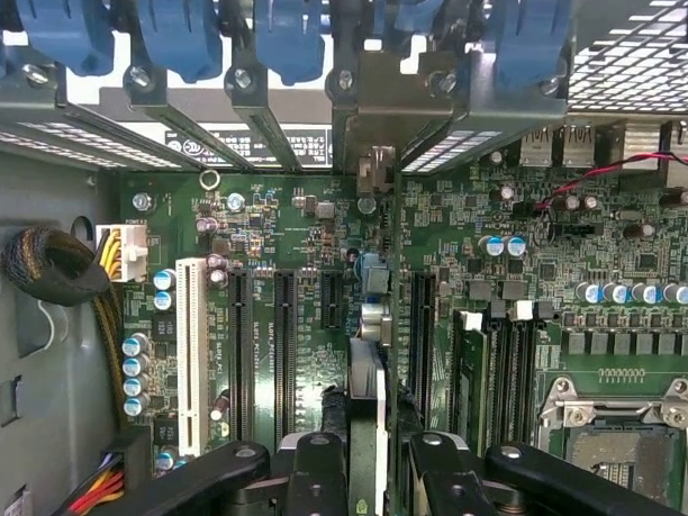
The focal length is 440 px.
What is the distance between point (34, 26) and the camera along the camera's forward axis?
73mm

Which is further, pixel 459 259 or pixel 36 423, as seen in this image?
pixel 459 259

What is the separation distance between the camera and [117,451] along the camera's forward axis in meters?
0.18

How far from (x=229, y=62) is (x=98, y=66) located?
24mm

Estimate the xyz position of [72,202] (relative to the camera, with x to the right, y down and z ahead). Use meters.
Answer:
(-0.107, -0.022, 0.171)

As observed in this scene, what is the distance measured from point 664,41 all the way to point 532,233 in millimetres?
108

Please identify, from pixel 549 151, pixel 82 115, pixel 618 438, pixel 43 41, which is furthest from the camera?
pixel 618 438

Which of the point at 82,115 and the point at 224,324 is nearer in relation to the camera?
the point at 82,115

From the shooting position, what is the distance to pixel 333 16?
0.08m

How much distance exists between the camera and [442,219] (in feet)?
0.65

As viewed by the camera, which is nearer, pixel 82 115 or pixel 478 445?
pixel 82 115

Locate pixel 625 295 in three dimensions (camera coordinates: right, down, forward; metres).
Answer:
(0.125, 0.016, 0.196)

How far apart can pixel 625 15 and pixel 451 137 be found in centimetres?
4.1

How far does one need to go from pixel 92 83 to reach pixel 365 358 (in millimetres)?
103

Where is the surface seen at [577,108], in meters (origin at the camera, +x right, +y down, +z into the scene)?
(0.085, -0.054, 0.161)

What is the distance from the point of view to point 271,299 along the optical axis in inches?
7.86

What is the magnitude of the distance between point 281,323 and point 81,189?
100mm

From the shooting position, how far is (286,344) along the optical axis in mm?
201

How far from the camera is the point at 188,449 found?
0.623ft

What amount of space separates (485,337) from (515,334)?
3.2 centimetres

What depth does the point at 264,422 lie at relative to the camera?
20.3 centimetres

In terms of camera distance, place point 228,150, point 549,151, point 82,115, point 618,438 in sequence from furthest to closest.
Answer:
point 618,438 > point 549,151 > point 228,150 > point 82,115

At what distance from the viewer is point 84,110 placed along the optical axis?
9.6cm
